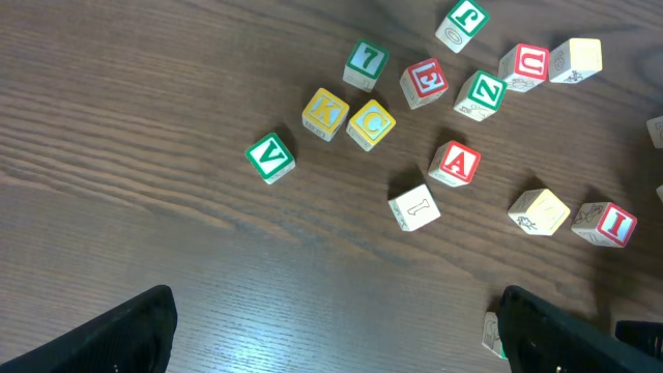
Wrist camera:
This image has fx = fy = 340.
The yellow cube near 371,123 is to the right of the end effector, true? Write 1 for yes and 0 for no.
1

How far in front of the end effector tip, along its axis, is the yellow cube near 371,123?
20.7 cm

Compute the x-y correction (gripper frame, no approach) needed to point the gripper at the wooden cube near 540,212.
right by 17.6 cm, down by 7.3 cm

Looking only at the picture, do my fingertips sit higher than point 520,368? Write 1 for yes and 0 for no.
1

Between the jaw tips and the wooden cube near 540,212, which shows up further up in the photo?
the wooden cube near 540,212

